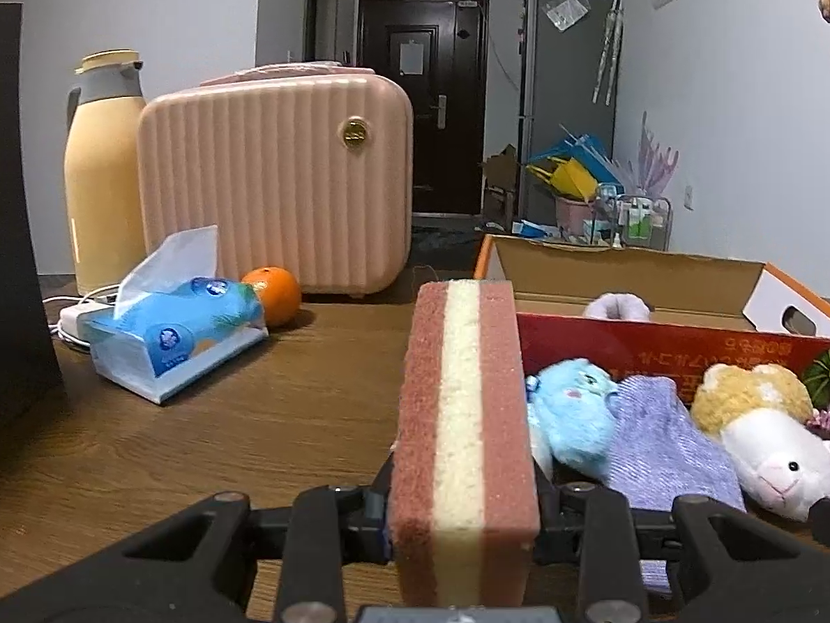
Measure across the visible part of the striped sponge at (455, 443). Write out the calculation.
True size: about 3.0 cm
Edges: (397, 443), (529, 443)
Size in pixels = 529 - 397 = 132 px
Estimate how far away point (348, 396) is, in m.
0.377
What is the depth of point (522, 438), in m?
0.116
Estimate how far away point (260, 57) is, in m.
2.360
